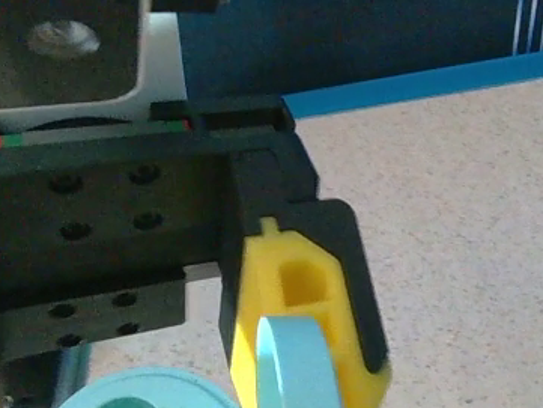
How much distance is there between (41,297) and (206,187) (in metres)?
0.049

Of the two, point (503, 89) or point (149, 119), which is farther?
point (503, 89)

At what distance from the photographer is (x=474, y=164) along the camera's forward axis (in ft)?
1.987

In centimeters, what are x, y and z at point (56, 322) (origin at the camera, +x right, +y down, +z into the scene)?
(-5.4, 3.0, 15.3)

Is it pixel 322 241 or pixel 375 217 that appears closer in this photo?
pixel 322 241

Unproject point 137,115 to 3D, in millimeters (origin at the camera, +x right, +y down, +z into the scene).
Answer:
(-31, -20, 142)

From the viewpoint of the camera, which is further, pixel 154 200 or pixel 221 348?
pixel 221 348

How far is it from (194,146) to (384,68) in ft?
2.211

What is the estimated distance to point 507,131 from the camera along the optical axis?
637 millimetres

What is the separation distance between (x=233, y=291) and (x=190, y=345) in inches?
15.05

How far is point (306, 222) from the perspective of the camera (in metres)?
0.128

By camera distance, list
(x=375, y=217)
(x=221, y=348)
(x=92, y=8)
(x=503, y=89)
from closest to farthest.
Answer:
(x=92, y=8) → (x=221, y=348) → (x=375, y=217) → (x=503, y=89)

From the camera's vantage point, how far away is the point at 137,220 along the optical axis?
0.471 feet

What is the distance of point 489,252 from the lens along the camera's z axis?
1.691 ft

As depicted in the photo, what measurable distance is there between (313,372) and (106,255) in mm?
80

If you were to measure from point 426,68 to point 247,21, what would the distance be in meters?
0.238

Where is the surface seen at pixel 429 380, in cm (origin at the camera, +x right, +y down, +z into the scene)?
(12.1, 13.5, 43.3)

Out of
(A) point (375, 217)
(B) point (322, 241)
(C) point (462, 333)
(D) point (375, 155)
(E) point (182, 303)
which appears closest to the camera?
(B) point (322, 241)

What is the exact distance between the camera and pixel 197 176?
137 mm

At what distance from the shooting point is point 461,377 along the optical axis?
16.91 inches

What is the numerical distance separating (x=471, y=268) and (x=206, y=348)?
240mm

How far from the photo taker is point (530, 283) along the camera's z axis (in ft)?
1.582

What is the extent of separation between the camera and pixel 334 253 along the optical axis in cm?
12.6
